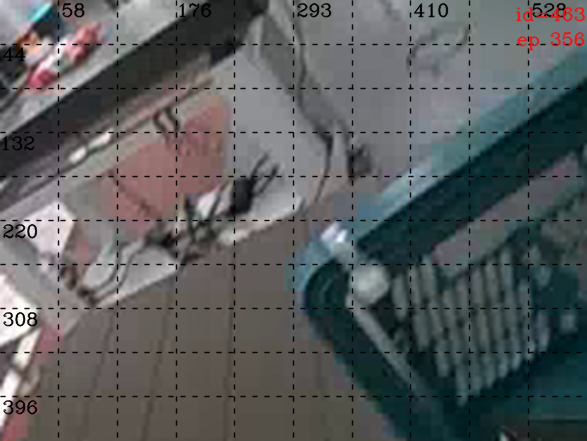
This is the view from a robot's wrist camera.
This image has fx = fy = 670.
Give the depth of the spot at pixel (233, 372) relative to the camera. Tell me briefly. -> Roughly 22.9 in from the viewpoint.
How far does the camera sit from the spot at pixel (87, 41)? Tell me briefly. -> I'd say 67.9 in.
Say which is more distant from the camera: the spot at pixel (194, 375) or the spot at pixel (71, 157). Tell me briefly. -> The spot at pixel (71, 157), it's more distant.
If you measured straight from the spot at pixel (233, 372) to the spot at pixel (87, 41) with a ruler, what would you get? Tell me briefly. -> Somewhere around 54.9 in.
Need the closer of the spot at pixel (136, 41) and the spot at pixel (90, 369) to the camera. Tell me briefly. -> Pretty sure it's the spot at pixel (90, 369).
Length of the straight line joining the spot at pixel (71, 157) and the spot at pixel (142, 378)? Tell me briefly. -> 51.0 in
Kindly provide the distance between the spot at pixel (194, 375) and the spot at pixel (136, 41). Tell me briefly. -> Around 42.1 in.
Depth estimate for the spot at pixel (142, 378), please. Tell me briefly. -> Close to 25.0 in.
